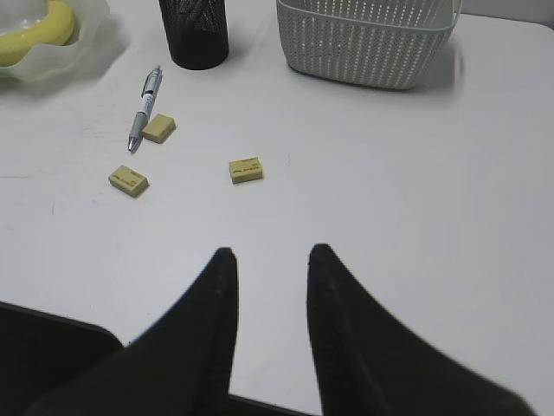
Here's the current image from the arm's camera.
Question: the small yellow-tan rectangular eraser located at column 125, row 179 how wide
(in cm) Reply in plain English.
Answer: The breadth of the small yellow-tan rectangular eraser located at column 125, row 179 is about 2.3 centimetres.

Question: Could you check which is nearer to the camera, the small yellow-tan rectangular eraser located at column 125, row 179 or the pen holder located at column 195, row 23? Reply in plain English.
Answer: Depth-wise, of the small yellow-tan rectangular eraser located at column 125, row 179 and the pen holder located at column 195, row 23, the nearer is the small yellow-tan rectangular eraser.

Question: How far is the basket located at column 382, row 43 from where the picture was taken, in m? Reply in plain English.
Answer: The basket located at column 382, row 43 appears at a camera distance of 0.460 metres.

